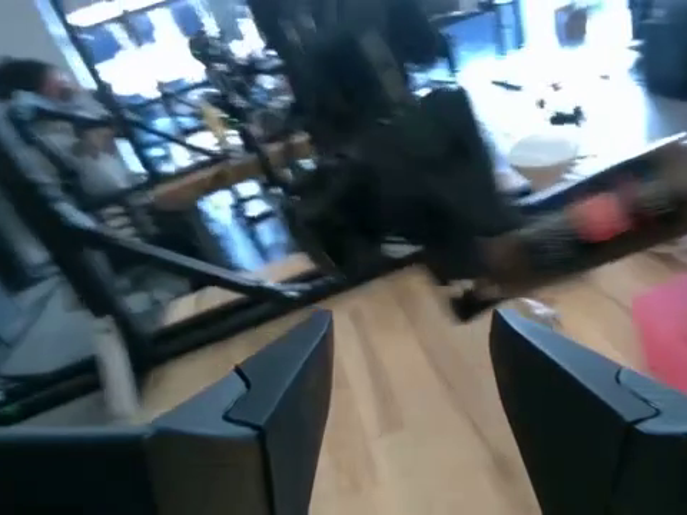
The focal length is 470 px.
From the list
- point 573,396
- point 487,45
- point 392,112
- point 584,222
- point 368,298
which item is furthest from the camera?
point 487,45

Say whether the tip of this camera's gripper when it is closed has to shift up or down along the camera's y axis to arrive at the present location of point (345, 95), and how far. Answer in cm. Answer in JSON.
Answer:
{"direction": "up", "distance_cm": 9.2}

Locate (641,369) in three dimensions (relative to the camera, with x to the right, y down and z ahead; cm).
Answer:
(28.1, 10.6, 41.7)

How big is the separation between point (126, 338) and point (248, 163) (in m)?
1.031

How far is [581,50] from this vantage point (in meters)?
4.316

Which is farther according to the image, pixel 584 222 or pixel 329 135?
pixel 329 135

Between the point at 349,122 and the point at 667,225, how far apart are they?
136 millimetres

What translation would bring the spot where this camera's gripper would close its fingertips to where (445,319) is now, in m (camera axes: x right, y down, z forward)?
(0.110, 0.060, 0.467)

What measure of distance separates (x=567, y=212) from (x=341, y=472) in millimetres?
369

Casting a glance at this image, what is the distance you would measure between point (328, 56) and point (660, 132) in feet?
10.465

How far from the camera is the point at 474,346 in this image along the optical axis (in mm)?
520

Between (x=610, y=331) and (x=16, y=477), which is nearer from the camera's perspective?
(x=16, y=477)

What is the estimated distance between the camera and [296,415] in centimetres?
7.2

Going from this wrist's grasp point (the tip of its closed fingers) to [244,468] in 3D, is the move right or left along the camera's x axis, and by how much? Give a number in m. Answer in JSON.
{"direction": "left", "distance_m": 0.030}

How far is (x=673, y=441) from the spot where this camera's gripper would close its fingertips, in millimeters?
60

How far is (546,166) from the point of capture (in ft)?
1.615

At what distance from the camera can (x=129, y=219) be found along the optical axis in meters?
1.722

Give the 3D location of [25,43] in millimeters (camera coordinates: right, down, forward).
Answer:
(-1978, -1334, 3020)

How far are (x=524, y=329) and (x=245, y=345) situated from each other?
2.019 ft

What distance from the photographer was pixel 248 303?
736 mm

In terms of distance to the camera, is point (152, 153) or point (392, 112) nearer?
point (392, 112)

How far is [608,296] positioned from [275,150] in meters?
1.262

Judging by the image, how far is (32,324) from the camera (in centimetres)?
318.7

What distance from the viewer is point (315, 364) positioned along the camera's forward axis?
8.3cm

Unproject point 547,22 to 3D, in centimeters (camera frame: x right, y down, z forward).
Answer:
(201.0, -231.9, 439.5)

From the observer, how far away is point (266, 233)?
2948 mm

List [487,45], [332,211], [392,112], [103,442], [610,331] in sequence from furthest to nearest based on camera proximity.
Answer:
1. [487,45]
2. [610,331]
3. [332,211]
4. [392,112]
5. [103,442]
